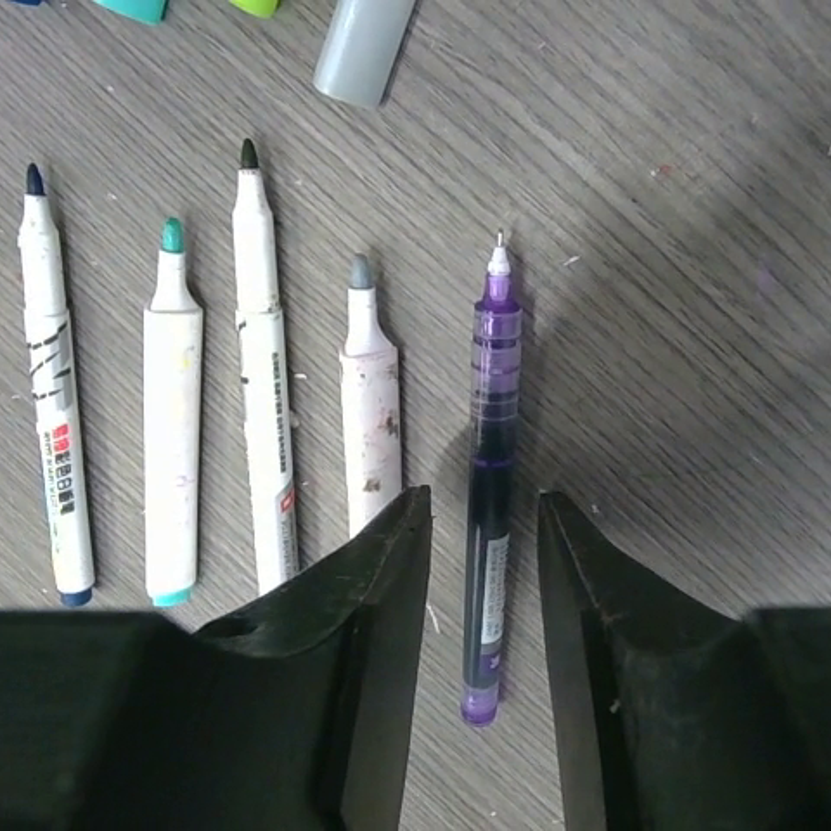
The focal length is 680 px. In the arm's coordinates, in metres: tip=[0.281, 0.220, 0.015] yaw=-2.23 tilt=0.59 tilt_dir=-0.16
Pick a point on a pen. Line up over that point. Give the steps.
Pen: at (38, 238)
Going straight down, the gripper lands at: (482, 504)
Gap right in the image ≈ -0.111 m
Gap up in the image ≈ 0.054 m
Image right, in the arm's axes = (cos(yaw), sin(yaw)) = (cos(-2.23), sin(-2.23)) = (-0.612, -0.790)
Image up, in the arm's axes = (-sin(yaw), cos(yaw)) = (0.790, -0.612)
Move = gap right · image right + gap up · image up = -0.111 · (-0.612, -0.790) + 0.054 · (0.790, -0.612) = (0.111, 0.055) m
Goal = tip + move = (0.281, 0.220) + (0.111, 0.055) = (0.392, 0.275) m
Length of the move = √(0.111² + 0.055²) = 0.124 m
Already lined up (within 0.02 m)? 0.124 ≥ 0.02, so no
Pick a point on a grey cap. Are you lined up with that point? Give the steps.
Grey cap: at (366, 35)
Going straight down, the gripper lands at: (482, 504)
Gap right in the image ≈ -0.018 m
Gap up in the image ≈ 0.091 m
Image right, in the arm's axes = (cos(yaw), sin(yaw)) = (cos(-2.23), sin(-2.23)) = (-0.612, -0.790)
Image up, in the arm's axes = (-sin(yaw), cos(yaw)) = (0.790, -0.612)
Move = gap right · image right + gap up · image up = -0.018 · (-0.612, -0.790) + 0.091 · (0.790, -0.612) = (0.083, -0.041) m
Goal = tip + move = (0.281, 0.220) + (0.083, -0.041) = (0.364, 0.179) m
Length of the move = √(0.083² + (-0.041)²) = 0.093 m
Lined up (within 0.02 m)? 0.093 ≥ 0.02, so no
